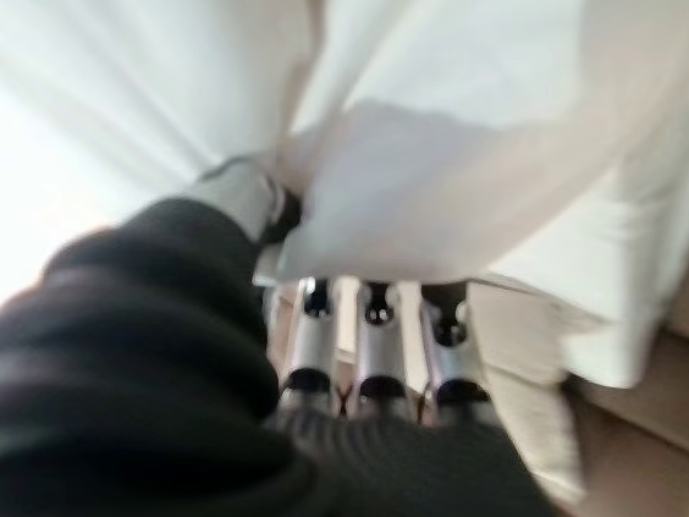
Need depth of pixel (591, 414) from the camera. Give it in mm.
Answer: The depth is 722mm.
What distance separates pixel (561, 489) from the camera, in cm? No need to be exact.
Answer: 71cm.
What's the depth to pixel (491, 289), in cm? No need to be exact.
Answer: Approximately 66cm.
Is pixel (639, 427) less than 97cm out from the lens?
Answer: yep
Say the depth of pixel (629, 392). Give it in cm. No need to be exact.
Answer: Close to 70cm.
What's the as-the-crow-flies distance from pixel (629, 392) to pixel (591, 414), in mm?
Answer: Just about 72mm.
